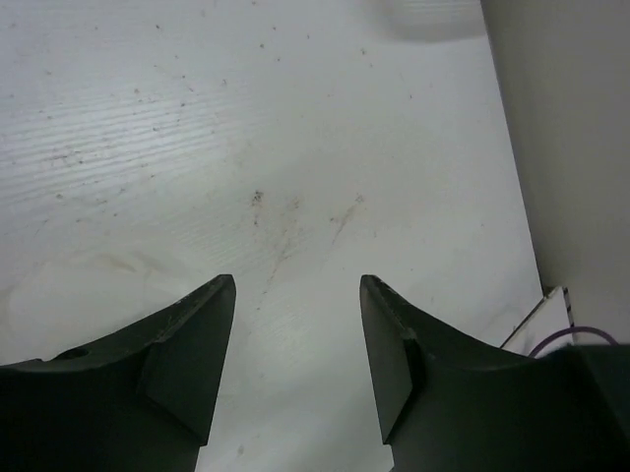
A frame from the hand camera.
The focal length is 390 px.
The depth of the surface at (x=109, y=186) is 21.1 cm.
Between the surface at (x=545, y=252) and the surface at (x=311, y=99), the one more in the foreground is the surface at (x=311, y=99).
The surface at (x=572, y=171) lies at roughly 49.9 cm from the camera.
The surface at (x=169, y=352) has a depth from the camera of 8.3 cm.
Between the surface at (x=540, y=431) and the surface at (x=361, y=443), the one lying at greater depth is the surface at (x=361, y=443).
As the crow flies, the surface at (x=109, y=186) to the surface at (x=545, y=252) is 58.1 cm.
